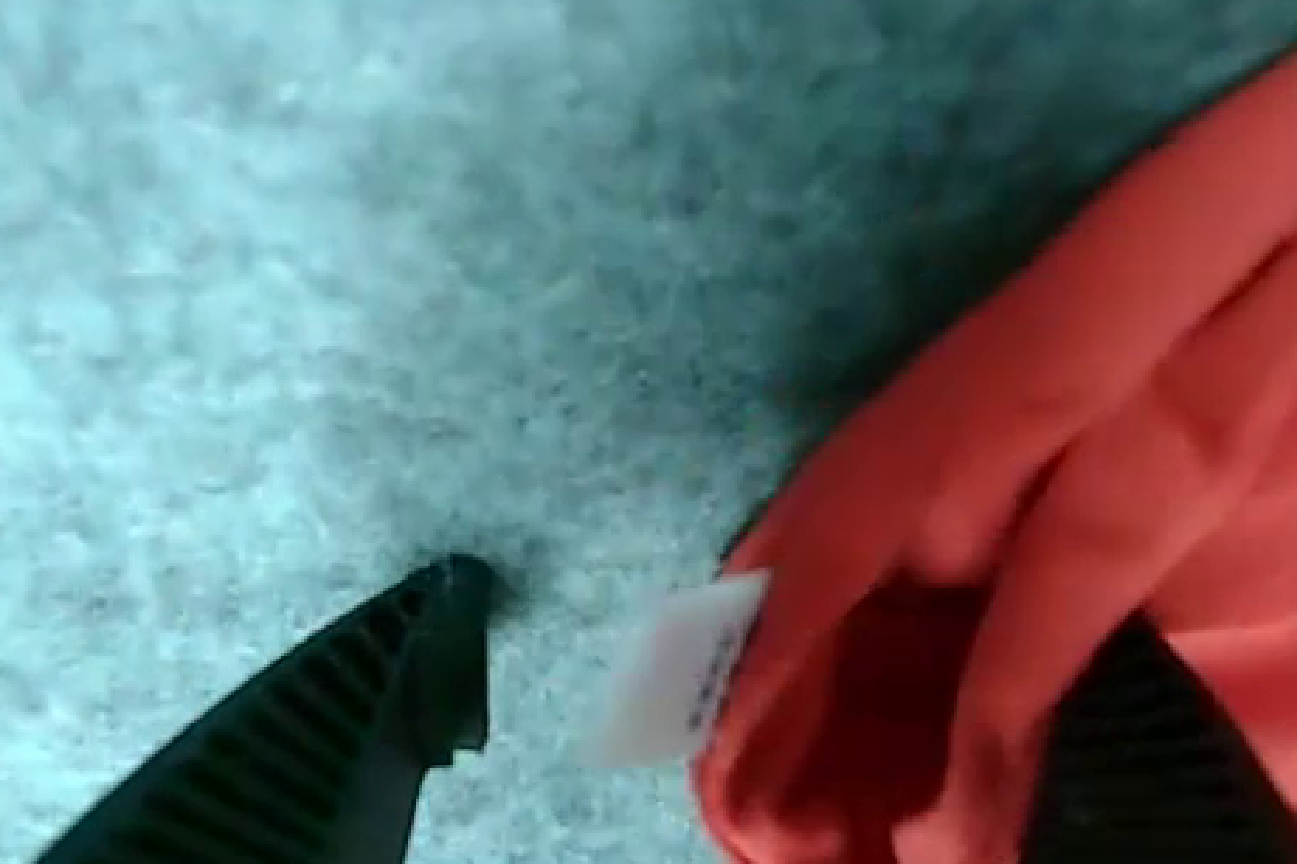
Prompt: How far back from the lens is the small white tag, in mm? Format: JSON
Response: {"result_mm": 138}

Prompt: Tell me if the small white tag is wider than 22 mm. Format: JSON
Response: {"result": false}

